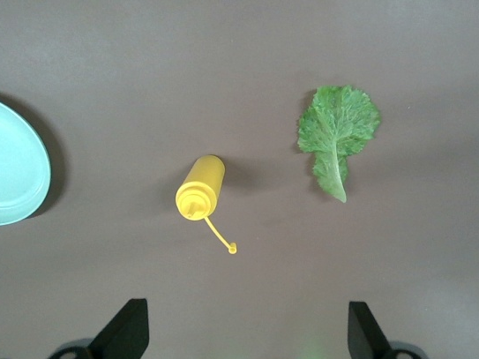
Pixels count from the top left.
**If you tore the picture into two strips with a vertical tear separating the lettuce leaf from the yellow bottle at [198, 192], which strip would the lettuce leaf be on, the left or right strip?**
right

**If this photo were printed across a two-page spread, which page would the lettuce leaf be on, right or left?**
right

